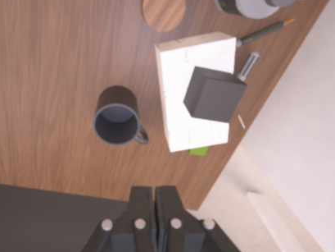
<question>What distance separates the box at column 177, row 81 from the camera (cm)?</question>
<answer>around 32.4 centimetres</answer>
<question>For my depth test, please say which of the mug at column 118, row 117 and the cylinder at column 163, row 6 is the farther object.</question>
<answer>the mug</answer>
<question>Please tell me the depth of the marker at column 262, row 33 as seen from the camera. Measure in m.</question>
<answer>around 0.368 metres</answer>
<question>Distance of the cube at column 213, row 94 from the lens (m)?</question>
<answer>around 0.283 metres</answer>
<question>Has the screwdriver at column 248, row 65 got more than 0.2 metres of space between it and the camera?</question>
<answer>yes</answer>
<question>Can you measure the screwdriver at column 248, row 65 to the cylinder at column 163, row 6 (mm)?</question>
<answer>around 172 millimetres</answer>
